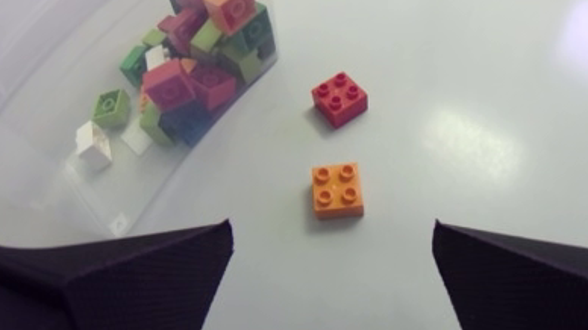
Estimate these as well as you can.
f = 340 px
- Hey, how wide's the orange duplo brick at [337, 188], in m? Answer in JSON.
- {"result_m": 0.030}
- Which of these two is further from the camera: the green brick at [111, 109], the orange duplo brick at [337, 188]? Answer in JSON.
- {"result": "orange duplo brick"}
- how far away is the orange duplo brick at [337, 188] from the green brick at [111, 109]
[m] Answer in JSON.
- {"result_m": 0.152}
